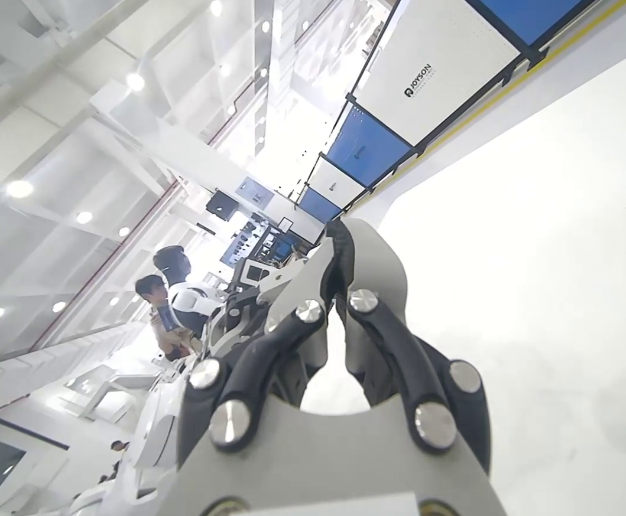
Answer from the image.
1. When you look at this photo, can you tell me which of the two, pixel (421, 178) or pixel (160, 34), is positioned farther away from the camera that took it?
pixel (160, 34)
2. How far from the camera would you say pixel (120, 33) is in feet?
16.9
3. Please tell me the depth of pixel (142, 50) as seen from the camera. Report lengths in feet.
17.2
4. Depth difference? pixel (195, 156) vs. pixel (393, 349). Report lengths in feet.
17.3
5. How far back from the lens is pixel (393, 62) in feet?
7.3
